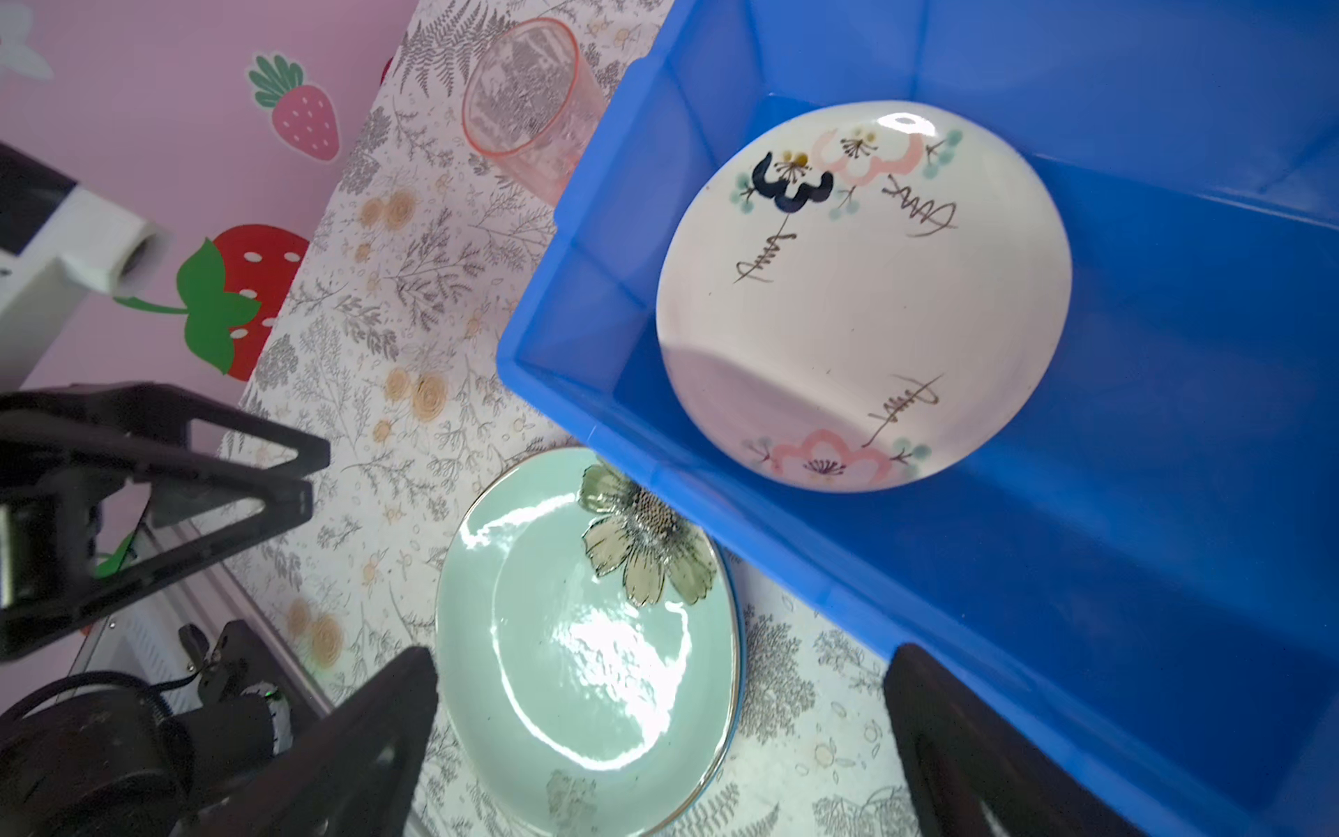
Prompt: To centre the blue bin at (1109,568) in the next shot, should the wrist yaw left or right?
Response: right

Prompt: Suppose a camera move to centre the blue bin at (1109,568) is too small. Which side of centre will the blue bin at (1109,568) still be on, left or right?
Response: right

